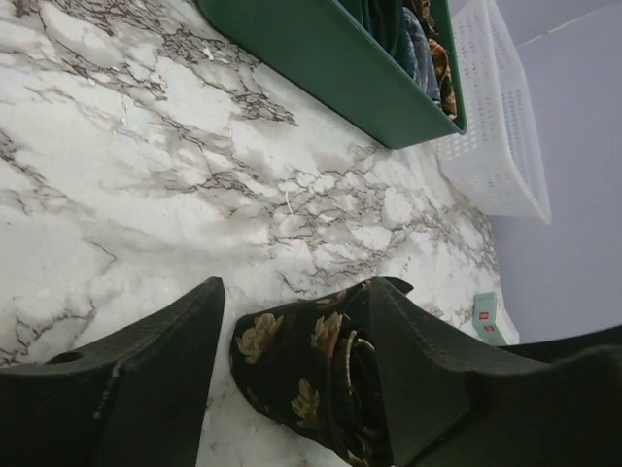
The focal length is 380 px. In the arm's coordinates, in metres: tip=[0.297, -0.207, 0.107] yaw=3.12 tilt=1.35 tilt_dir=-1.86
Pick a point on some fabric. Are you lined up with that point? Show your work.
Fabric: pixel (303, 355)
Spot straight below the gripper: (168, 311)
Offset right in the picture ≈ 0.050 m
Offset up in the picture ≈ -0.022 m
Picture right, in the arm's axes = (cos(yaw), sin(yaw)) = (cos(3.12), sin(3.12)) = (-1.000, 0.022)
Picture up, in the arm's axes = (-sin(yaw), cos(yaw)) = (-0.022, -1.000)
Move = offset right · picture right + offset up · picture up = 0.050 · (-1.000, 0.022) + (-0.022) · (-0.022, -1.000) = (-0.050, 0.023) m
New position = tip + move = (0.297, -0.207) + (-0.050, 0.023) = (0.247, -0.184) m
Distance to move = √((-0.050)² + 0.023²) = 0.055 m
Lined up (within 0.02 m)? 0.055 ≥ 0.02, so no
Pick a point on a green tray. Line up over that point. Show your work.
Green tray: pixel (312, 41)
Spot straight below the gripper: (168, 311)
Offset right in the picture ≈ 0.052 m
Offset up in the picture ≈ 0.196 m
Picture right, in the arm's axes = (cos(yaw), sin(yaw)) = (cos(3.12), sin(3.12)) = (-1.000, 0.022)
Picture up, in the arm's axes = (-sin(yaw), cos(yaw)) = (-0.022, -1.000)
Move = offset right · picture right + offset up · picture up = 0.052 · (-1.000, 0.022) + 0.196 · (-0.022, -1.000) = (-0.056, -0.195) m
New position = tip + move = (0.297, -0.207) + (-0.056, -0.195) = (0.241, -0.402) m
Distance to move = √((-0.056)² + (-0.195)²) = 0.203 m
Already lined up (within 0.02 m)? 0.203 ≥ 0.02, so no
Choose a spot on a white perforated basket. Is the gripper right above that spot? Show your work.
White perforated basket: pixel (493, 162)
Spot straight below the gripper: (168, 311)
Offset right in the picture ≈ 0.378 m
Offset up in the picture ≈ 0.232 m
Picture right, in the arm's axes = (cos(yaw), sin(yaw)) = (cos(3.12), sin(3.12)) = (-1.000, 0.022)
Picture up, in the arm's axes = (-sin(yaw), cos(yaw)) = (-0.022, -1.000)
Move = offset right · picture right + offset up · picture up = 0.378 · (-1.000, 0.022) + 0.232 · (-0.022, -1.000) = (-0.383, -0.224) m
New position = tip + move = (0.297, -0.207) + (-0.383, -0.224) = (-0.086, -0.431) m
Distance to move = √((-0.383)² + (-0.224)²) = 0.444 m
Lined up (within 0.02 m)? 0.444 ≥ 0.02, so no
